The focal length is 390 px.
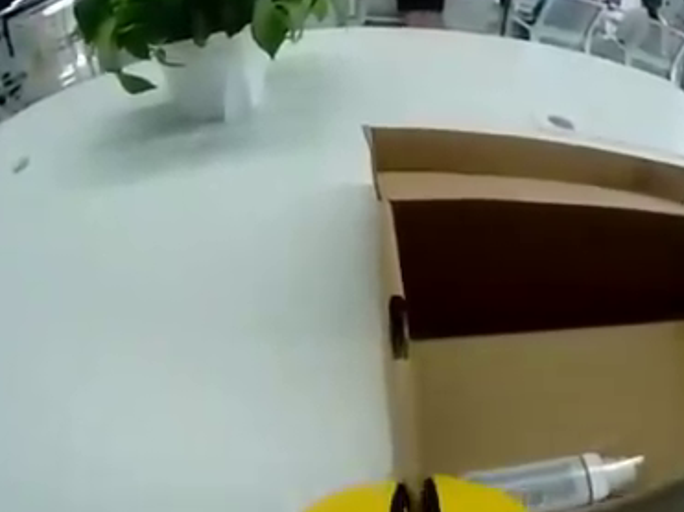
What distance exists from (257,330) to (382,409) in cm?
9.9

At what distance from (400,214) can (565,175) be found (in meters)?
0.23

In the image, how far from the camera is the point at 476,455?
176mm

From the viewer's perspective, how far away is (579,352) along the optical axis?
0.704ft

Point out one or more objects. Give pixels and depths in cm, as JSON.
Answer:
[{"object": "white bottle", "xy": [559, 479], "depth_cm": 13.6}, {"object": "brown cardboard shoe box", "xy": [587, 385], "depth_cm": 19.6}]

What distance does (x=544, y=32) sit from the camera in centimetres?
200.1

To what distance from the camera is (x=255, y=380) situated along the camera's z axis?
225 millimetres

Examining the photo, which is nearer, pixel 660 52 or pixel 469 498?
pixel 469 498

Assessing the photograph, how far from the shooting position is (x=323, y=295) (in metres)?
0.27

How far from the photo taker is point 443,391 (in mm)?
207

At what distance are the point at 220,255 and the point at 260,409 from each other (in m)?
0.14

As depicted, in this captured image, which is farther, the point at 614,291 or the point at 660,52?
the point at 660,52

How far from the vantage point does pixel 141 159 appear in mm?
455

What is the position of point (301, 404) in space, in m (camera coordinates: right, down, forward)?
(-0.025, 0.084, 0.212)

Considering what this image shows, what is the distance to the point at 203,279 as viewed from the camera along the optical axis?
0.29 metres

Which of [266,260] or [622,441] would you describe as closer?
[622,441]

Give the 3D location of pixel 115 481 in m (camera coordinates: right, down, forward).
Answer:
(-0.148, 0.128, 0.180)

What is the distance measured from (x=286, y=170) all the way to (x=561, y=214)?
0.27 m
